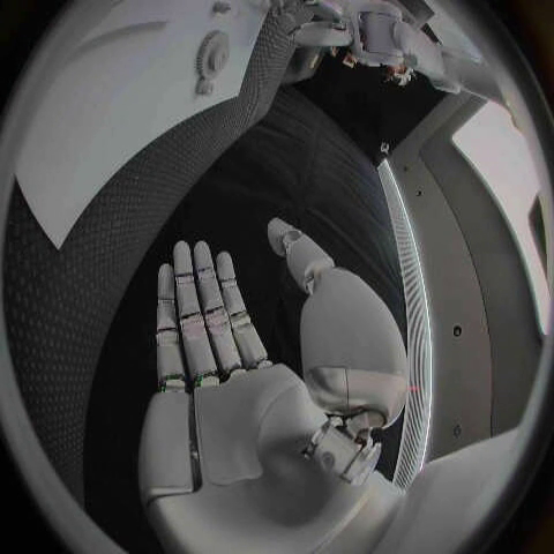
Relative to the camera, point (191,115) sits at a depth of seven inches.
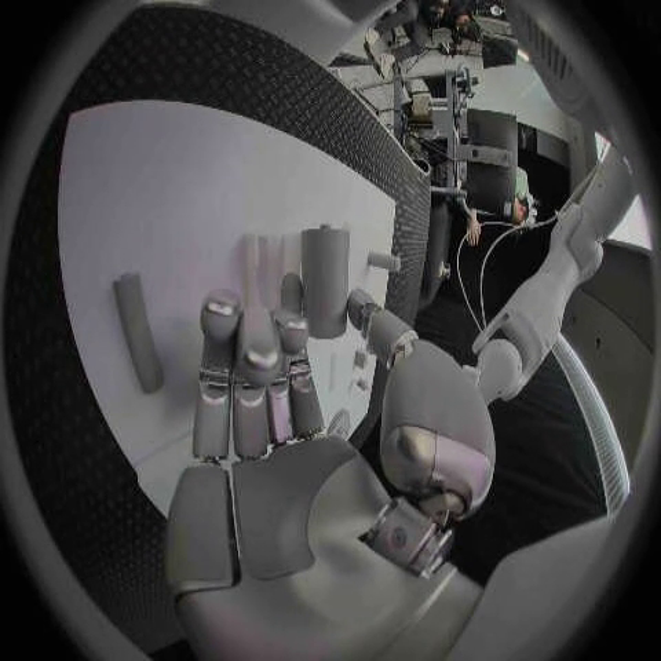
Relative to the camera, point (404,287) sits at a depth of seventeen inches.
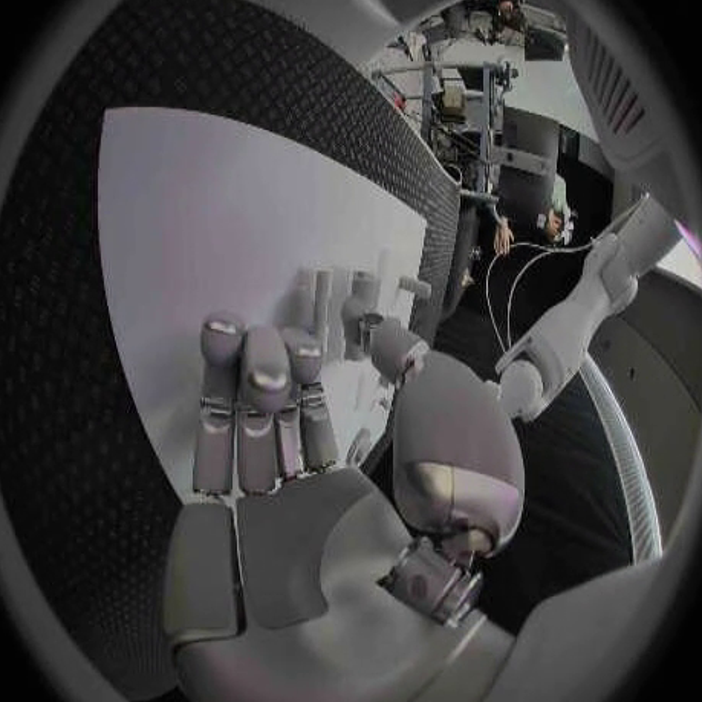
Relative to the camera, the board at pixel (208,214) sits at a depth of three inches.
